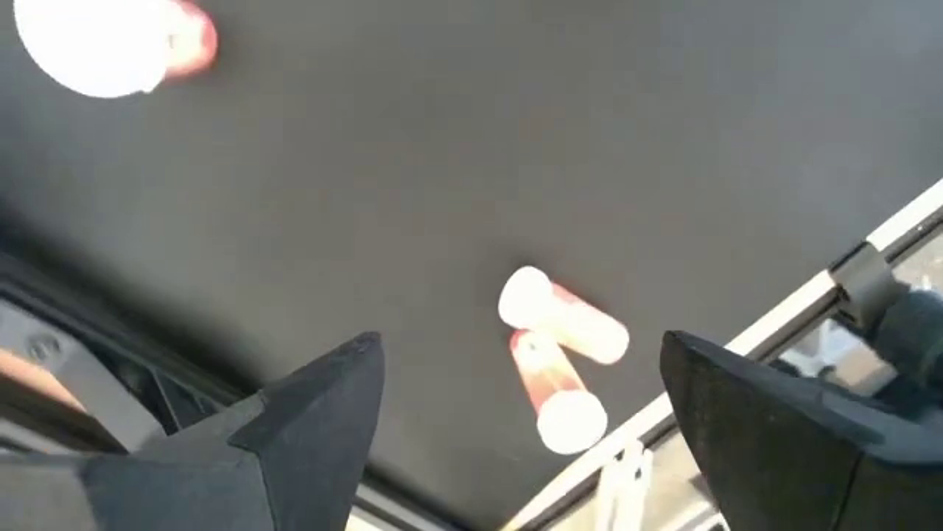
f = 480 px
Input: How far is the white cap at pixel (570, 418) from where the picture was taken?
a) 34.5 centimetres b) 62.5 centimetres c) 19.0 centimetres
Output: c)
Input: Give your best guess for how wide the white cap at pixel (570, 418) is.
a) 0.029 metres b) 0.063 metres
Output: a)
